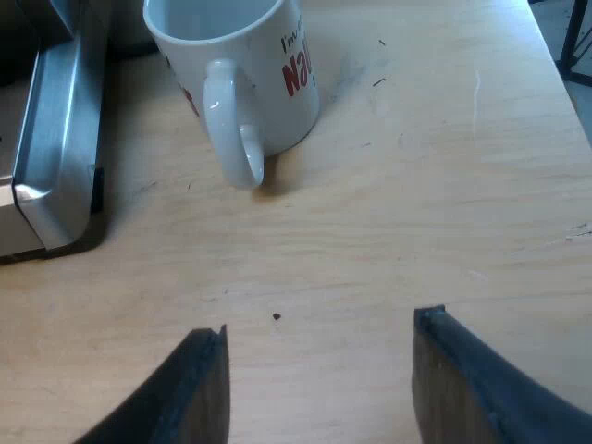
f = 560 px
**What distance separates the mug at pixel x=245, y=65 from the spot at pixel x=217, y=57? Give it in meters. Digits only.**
0.014

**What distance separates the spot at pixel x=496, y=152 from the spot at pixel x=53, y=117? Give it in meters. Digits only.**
0.255

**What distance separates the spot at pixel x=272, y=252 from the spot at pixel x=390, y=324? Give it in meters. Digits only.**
0.078

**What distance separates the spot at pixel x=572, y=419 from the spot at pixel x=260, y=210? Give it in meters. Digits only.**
0.266

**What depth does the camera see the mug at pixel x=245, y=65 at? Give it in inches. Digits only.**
11.0

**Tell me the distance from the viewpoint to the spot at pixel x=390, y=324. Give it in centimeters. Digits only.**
28.1

